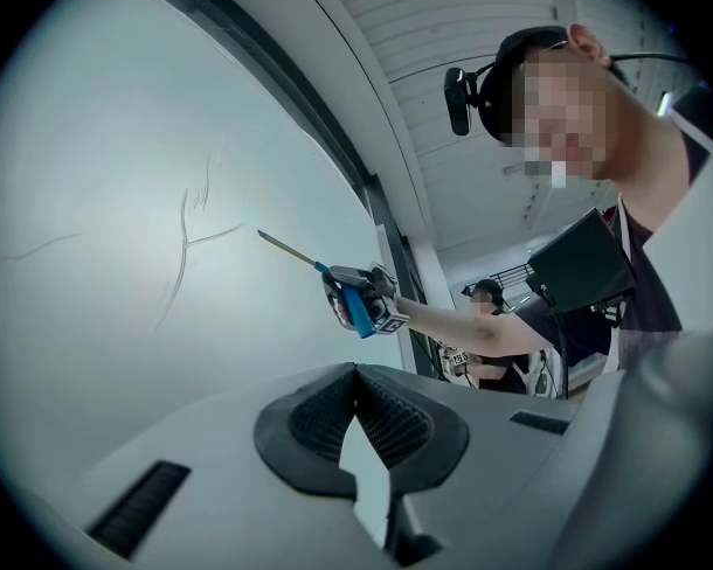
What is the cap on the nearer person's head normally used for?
Covering and shading the head
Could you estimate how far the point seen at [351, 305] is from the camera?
12.0 inches.
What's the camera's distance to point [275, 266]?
11.6 inches.
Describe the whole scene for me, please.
A person in a dark cap with a head-mounted camera reaches toward a pale, upright surface with a few dark curved lines on it, holding a thin yellow and blue tool in a gripper-like device on the hand. Another person in a dark cap is in the background under a white ribbed ceiling. Black textured gripper jaws are at the bottom of the fisheye view.
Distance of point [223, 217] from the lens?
8.6 inches.
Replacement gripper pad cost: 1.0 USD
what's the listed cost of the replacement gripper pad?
1.0 USD
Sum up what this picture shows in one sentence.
A fisheye wrist view of someone in a cap holding a slim blue and yellow tool up to a pale surface marked with dark lines, with another person working behind.
